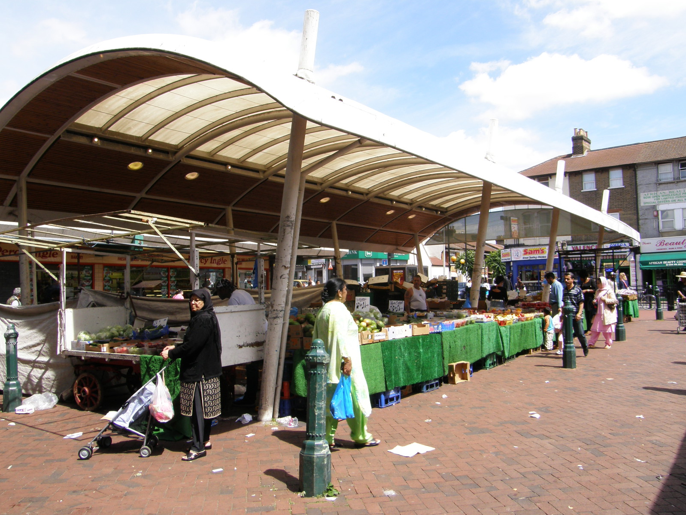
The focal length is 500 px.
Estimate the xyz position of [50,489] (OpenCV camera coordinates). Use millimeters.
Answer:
(-2629, 2080, 4528)

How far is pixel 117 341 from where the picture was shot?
23.9 feet

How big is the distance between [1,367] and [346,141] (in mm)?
7291

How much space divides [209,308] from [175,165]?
20.1 ft

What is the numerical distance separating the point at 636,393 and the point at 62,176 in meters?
10.9

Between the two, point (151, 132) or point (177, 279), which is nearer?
point (151, 132)

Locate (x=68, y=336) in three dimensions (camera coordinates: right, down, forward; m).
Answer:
(-3.96, 1.14, 7.27)

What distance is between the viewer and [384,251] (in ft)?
70.6

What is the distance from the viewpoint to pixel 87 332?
24.9ft

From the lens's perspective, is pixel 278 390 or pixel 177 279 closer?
pixel 278 390

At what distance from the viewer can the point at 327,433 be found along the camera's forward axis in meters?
5.48

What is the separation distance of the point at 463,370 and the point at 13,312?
7.49 metres

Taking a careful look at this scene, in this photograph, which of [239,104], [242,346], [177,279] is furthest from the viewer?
[177,279]

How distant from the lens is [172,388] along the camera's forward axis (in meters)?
6.15

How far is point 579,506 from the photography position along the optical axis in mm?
4114

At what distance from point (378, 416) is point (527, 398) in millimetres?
2488

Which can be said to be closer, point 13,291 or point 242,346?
point 242,346

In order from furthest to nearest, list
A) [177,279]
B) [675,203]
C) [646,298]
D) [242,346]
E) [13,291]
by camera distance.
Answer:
[675,203], [646,298], [177,279], [13,291], [242,346]

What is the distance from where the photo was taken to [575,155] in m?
43.2

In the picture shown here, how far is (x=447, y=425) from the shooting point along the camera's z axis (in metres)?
6.41

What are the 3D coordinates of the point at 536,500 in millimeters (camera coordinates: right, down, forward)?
(1629, 2039, 4243)

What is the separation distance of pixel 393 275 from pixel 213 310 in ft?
54.0

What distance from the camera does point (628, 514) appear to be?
156 inches
